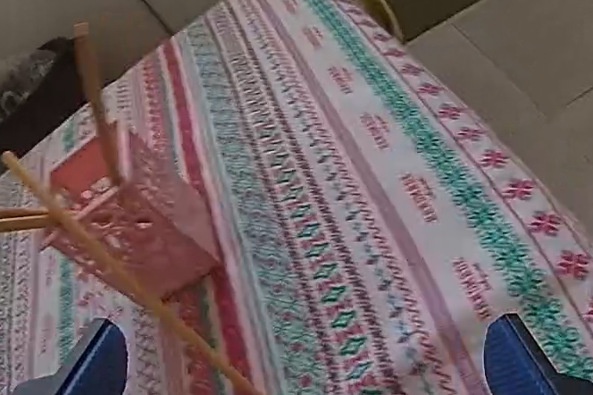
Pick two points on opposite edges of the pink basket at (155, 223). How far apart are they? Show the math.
Physical size: about 12.2 cm
Opposite edges: (80, 147), (206, 274)
Size in the image = sqrt((206 - 80)^2 + (274 - 147)^2) = 179 px
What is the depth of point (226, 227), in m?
0.38
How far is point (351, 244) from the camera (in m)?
0.32
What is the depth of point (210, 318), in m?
0.34
